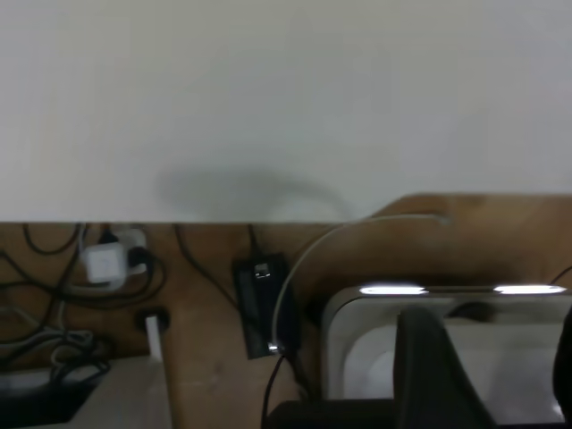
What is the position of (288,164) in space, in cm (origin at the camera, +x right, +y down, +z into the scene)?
(-0.3, -4.6, 44.1)

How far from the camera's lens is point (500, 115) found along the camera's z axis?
1.468ft

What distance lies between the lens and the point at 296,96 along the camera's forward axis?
1.436 feet

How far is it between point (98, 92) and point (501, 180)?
1.081 ft

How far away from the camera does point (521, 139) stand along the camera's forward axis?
1.475 ft

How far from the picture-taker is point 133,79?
0.430m

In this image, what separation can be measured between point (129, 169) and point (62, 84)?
8.2cm

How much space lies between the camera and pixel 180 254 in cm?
63.4

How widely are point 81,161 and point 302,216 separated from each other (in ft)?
0.587

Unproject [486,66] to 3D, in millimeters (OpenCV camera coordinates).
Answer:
(156, -124, 444)

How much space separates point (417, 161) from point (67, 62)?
0.938 feet

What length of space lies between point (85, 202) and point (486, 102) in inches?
13.01

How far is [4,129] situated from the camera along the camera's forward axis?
0.427 m

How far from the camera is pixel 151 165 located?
1.427 ft

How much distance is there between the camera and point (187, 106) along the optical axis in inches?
17.06

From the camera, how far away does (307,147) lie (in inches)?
17.35

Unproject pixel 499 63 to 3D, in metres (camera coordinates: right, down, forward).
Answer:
(0.166, -0.127, 0.444)
